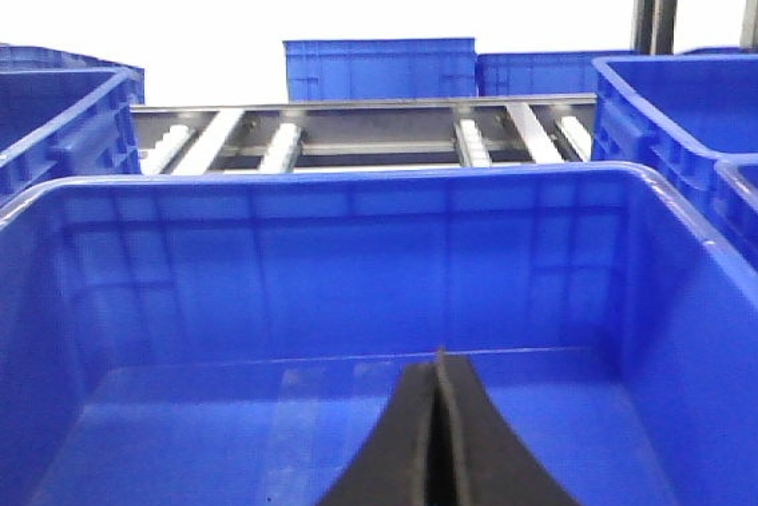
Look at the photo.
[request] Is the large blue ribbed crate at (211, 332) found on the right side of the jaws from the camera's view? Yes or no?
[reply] No
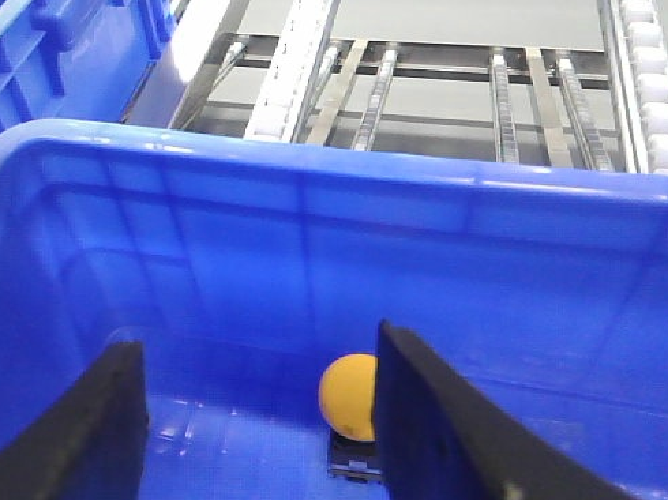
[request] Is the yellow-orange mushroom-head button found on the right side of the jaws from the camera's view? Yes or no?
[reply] Yes
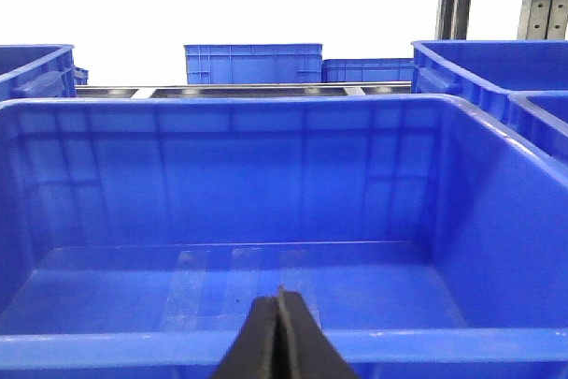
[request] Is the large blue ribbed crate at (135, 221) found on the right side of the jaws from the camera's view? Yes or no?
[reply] No
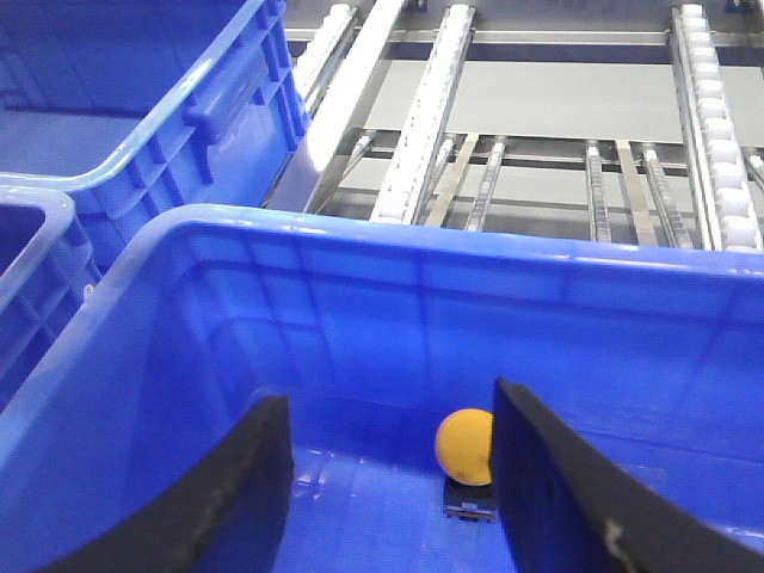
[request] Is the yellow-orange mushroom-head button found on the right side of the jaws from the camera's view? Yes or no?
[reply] Yes
